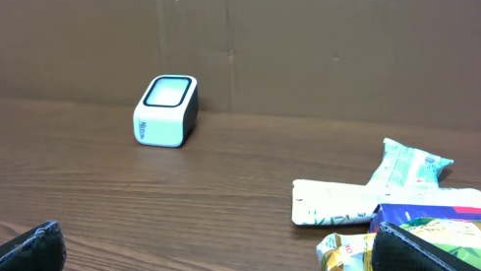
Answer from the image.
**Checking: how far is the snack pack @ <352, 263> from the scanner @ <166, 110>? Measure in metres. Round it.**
About 0.37m.

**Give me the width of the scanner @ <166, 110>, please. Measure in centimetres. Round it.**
I'd estimate 11cm.

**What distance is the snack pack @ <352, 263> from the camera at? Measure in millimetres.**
I'd estimate 218mm.

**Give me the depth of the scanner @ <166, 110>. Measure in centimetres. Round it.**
It's 52cm away.

